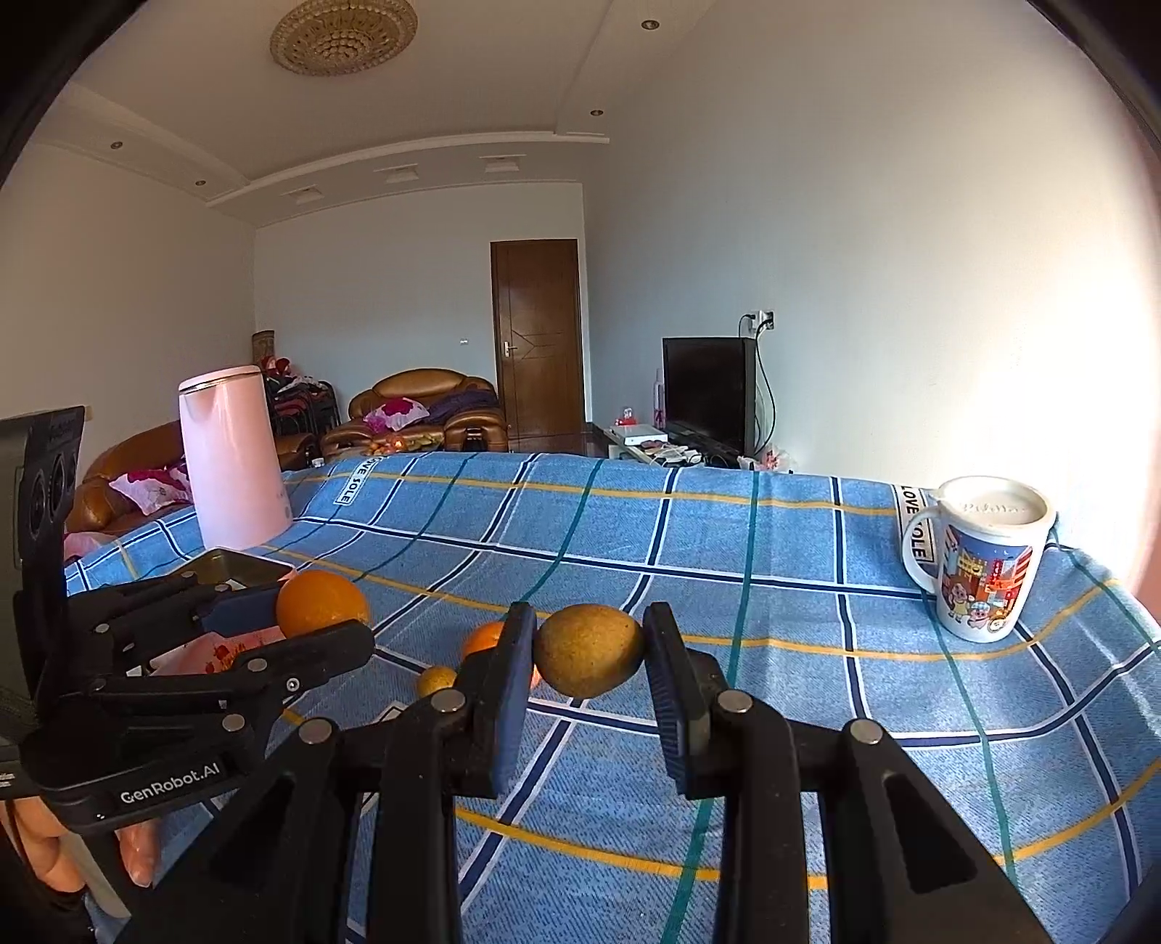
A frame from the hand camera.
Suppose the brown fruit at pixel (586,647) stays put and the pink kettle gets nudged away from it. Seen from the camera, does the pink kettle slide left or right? left
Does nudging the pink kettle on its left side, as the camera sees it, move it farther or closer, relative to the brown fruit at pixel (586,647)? closer
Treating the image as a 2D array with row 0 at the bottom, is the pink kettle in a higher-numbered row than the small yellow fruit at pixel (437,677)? yes
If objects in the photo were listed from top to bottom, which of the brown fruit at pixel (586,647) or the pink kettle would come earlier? the pink kettle
